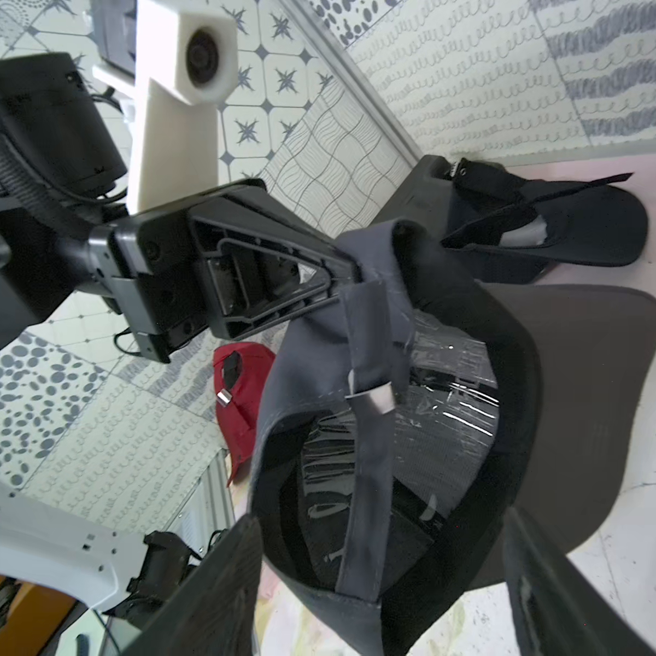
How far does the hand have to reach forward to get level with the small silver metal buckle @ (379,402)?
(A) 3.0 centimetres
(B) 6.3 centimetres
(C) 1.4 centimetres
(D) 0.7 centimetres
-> B
